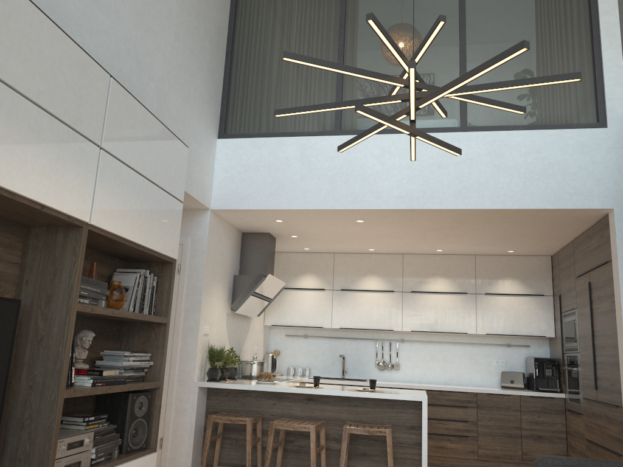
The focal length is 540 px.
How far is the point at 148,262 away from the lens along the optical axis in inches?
140

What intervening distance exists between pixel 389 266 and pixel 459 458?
2281 millimetres

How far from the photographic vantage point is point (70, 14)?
2981 millimetres

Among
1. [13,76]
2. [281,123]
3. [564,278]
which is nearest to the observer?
[13,76]

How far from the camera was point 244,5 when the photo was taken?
18.1 ft

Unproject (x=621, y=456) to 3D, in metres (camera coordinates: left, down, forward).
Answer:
(-2.39, 1.72, 4.17)

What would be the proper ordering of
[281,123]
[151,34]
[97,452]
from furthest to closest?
1. [281,123]
2. [151,34]
3. [97,452]

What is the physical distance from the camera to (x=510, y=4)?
497 centimetres

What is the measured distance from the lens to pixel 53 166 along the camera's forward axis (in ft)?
7.64

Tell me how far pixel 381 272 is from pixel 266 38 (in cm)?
305

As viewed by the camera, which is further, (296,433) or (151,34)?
(296,433)

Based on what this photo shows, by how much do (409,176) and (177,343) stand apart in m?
2.52

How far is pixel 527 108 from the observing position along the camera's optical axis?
4.73 metres

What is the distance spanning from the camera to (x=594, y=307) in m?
4.83

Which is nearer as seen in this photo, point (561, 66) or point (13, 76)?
point (13, 76)

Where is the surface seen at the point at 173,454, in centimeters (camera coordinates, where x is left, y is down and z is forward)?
(117, 188, 458)

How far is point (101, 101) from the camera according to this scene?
2676mm

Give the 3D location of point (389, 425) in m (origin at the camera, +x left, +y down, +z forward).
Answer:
(-0.64, 1.57, 4.40)

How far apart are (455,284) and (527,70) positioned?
8.76 ft

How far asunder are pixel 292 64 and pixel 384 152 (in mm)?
1316

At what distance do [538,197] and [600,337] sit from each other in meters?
1.34

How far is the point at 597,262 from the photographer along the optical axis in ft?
15.6

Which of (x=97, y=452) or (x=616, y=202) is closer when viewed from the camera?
(x=97, y=452)
